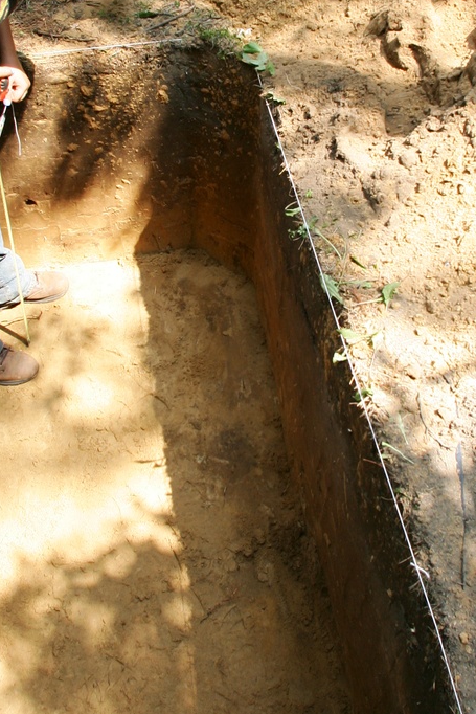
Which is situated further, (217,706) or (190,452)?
(190,452)

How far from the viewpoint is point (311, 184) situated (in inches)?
115

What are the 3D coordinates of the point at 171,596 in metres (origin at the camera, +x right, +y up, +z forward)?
(-0.24, -0.85, 3.21)

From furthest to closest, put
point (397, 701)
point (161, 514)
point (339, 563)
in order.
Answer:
point (161, 514) → point (339, 563) → point (397, 701)

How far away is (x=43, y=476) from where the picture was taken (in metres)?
3.48

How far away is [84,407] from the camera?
3.67 meters

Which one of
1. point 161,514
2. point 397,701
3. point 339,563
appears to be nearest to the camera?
point 397,701

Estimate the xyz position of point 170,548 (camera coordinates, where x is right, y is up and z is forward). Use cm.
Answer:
(-26, -70, 332)

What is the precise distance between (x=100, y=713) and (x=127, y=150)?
2264 millimetres

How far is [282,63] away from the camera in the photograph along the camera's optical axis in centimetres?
329

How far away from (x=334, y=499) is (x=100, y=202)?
1.95m

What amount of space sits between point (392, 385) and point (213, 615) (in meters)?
1.23

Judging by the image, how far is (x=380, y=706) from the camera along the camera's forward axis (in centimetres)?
251

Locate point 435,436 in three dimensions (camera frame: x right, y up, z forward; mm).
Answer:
(543, -205, 2319)

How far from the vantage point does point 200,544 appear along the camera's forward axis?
3.33m

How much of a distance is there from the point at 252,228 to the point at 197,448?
3.38 feet

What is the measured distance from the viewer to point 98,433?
11.8 ft

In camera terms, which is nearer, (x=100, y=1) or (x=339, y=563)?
(x=339, y=563)

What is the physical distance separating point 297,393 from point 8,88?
1540 millimetres

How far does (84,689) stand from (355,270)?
1676 millimetres

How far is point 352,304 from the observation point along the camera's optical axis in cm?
260

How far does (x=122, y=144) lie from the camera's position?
375 cm

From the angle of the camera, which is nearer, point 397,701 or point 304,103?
point 397,701
